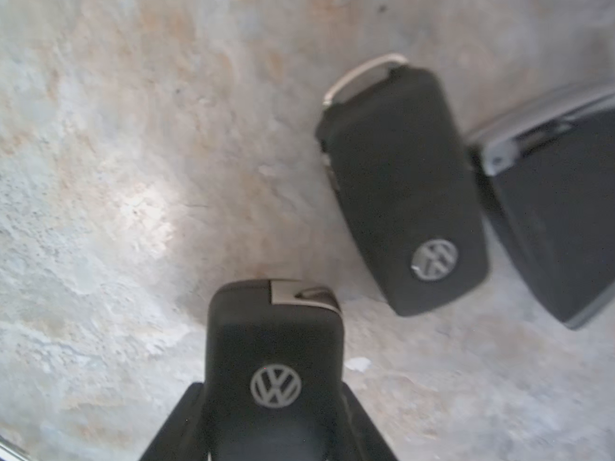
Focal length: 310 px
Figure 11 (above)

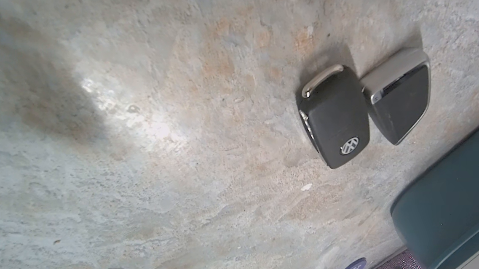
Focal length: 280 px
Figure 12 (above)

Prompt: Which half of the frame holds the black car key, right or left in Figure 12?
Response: right

